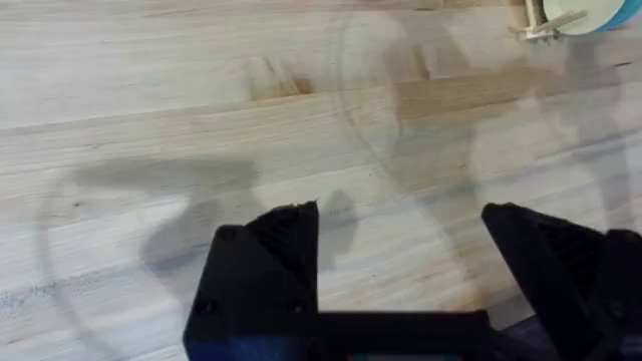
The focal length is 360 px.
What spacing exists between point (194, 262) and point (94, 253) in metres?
0.089

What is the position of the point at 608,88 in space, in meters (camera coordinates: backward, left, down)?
(-0.607, -0.483, -0.159)

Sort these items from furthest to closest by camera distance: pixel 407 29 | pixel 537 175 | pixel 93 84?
pixel 537 175 > pixel 407 29 > pixel 93 84

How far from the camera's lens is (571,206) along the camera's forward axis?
1.878ft

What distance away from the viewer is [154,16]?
35.9cm

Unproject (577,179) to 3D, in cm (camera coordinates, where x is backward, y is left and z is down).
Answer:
(-57.8, -41.0, -0.7)

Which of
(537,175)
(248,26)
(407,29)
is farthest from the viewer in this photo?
(537,175)

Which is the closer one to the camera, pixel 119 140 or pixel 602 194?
pixel 119 140

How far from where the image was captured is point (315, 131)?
41.8 cm

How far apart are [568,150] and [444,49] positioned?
270 mm

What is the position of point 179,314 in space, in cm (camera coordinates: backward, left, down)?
(-36.4, 13.9, 13.0)

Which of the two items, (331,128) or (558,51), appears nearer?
(331,128)

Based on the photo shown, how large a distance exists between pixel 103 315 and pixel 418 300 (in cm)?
35.3

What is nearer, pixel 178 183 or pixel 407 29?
pixel 178 183

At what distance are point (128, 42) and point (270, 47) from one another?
0.457ft

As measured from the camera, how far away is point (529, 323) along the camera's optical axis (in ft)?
1.742

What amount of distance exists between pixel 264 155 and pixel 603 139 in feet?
1.867

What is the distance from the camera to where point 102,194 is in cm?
34.1

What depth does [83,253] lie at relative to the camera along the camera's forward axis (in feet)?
1.100

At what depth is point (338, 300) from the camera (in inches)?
16.81

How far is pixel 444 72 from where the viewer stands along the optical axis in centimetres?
48.6

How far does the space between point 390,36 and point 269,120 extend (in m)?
0.193

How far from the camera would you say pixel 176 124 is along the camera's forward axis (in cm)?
36.5
